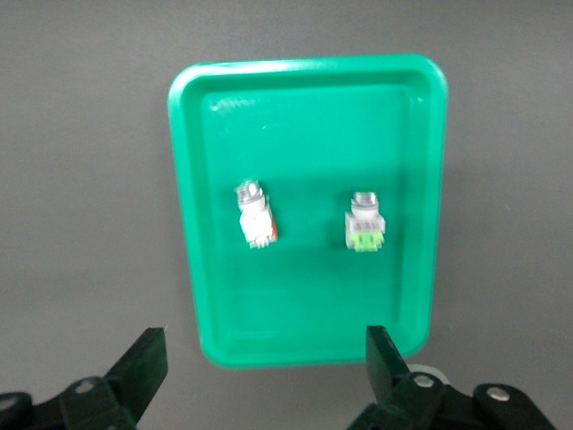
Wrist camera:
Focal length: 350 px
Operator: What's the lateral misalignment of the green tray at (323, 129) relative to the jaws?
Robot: 4.6 cm right.
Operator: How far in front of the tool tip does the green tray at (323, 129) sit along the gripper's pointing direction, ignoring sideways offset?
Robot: Estimated 20.8 cm.
